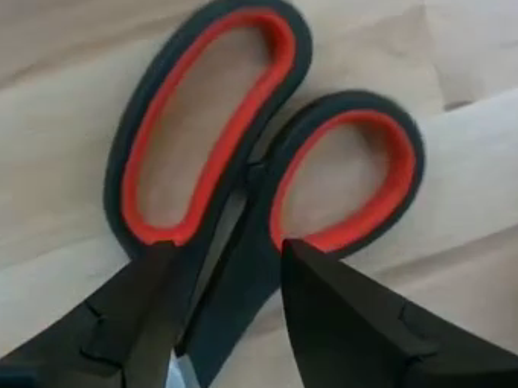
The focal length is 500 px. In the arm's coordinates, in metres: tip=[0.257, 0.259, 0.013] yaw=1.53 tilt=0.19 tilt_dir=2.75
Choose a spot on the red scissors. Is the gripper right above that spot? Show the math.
Red scissors: at (252, 136)
Going straight down, the gripper lands at: (220, 232)
Gap right in the picture ≈ 0.007 m
Gap up in the picture ≈ 0.025 m
Picture right, in the arm's axes = (cos(yaw), sin(yaw)) = (cos(1.53), sin(1.53)) = (0.041, 0.999)
Picture up, in the arm's axes = (-sin(yaw), cos(yaw)) = (-0.999, 0.041)
Move = gap right · picture right + gap up · picture up = 0.007 · (0.041, 0.999) + 0.025 · (-0.999, 0.041) = (-0.025, 0.008) m
New position = tip + move = (0.257, 0.259) + (-0.025, 0.008) = (0.232, 0.267) m
Length of the move = √((-0.025)² + 0.008²) = 0.026 m
Lined up (within 0.02 m)? 0.026 ≥ 0.02, so no
